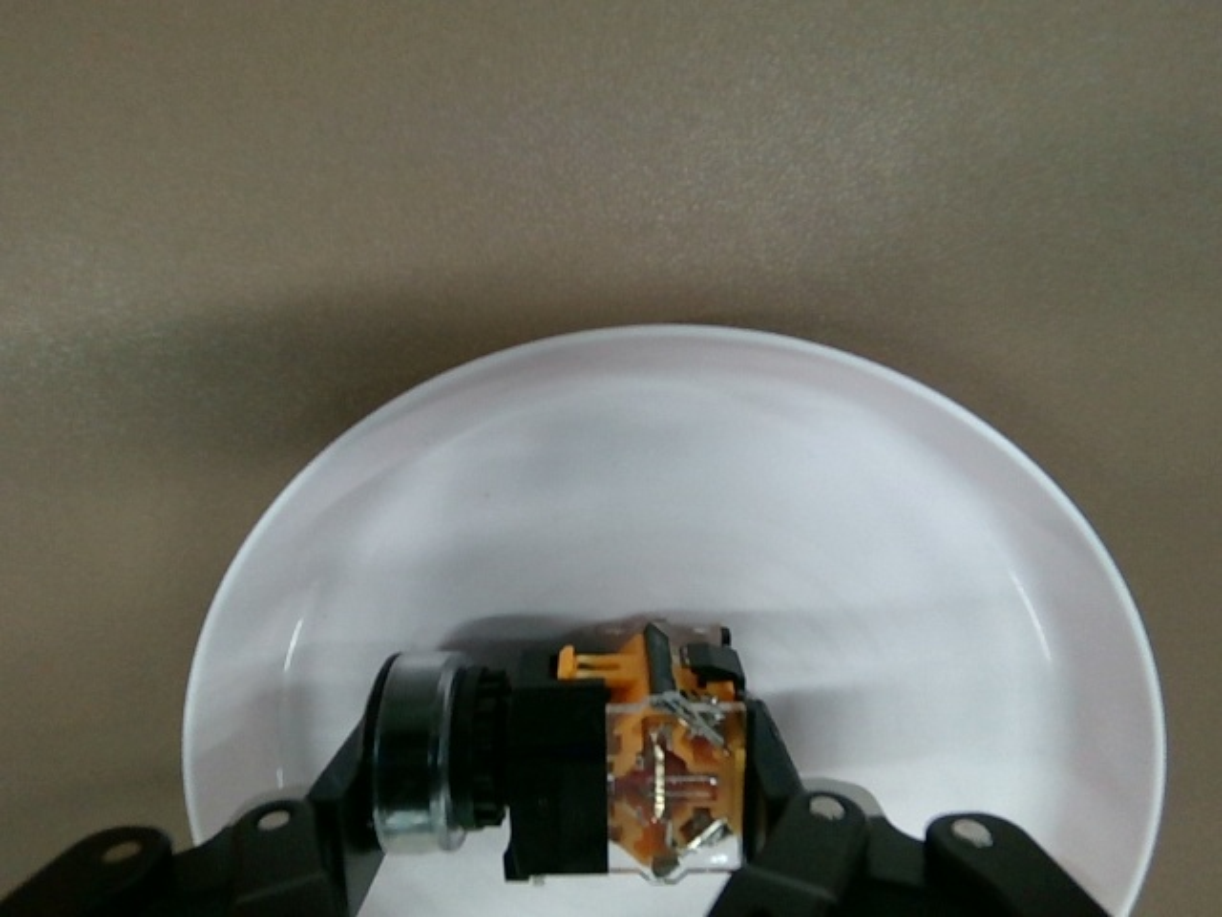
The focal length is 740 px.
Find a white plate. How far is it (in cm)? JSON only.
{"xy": [940, 639], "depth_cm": 14.8}
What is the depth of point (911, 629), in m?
0.15
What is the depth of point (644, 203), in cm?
13.3
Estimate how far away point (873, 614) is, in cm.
14.8
